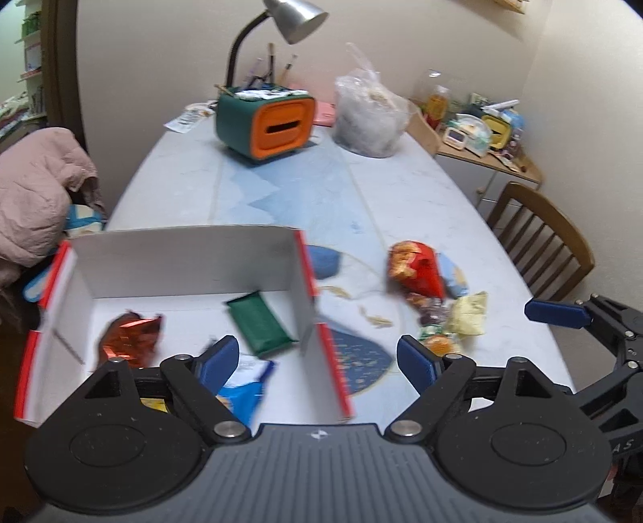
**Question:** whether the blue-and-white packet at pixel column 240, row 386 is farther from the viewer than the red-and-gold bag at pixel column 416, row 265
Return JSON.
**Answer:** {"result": false}

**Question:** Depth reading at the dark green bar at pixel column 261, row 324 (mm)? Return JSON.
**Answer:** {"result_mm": 343}

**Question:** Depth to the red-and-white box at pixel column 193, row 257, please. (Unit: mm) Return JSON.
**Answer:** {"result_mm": 323}

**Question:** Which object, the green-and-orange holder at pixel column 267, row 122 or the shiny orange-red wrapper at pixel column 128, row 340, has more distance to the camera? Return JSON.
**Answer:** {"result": "green-and-orange holder"}

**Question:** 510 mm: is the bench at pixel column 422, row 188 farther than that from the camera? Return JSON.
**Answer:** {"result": true}

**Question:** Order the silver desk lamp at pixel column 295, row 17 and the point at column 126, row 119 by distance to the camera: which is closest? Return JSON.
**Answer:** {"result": "silver desk lamp at pixel column 295, row 17"}

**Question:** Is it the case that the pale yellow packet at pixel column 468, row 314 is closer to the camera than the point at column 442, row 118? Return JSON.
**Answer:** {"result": true}

